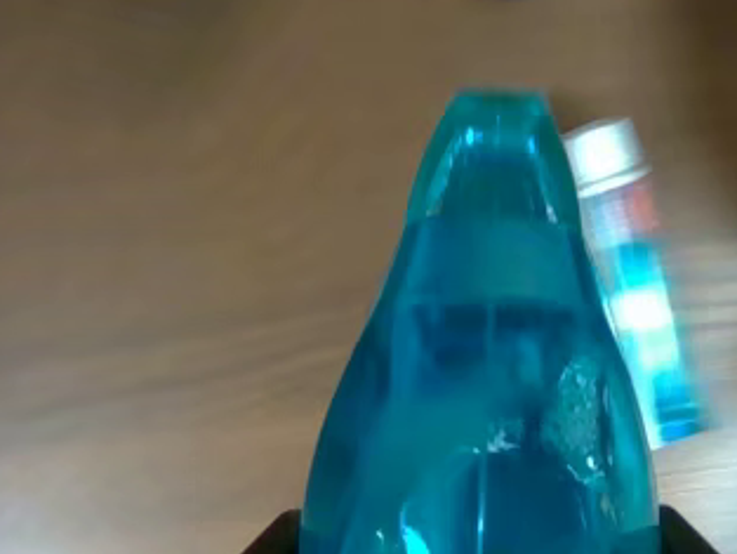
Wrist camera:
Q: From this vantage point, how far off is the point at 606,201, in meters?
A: 0.280 m
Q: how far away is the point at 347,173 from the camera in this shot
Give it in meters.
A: 0.300 m
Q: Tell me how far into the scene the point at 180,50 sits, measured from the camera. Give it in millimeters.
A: 290 mm
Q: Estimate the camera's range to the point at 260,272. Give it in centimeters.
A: 31.2 cm
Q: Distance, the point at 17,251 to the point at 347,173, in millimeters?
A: 129 mm
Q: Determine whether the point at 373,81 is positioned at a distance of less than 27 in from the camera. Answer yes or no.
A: yes
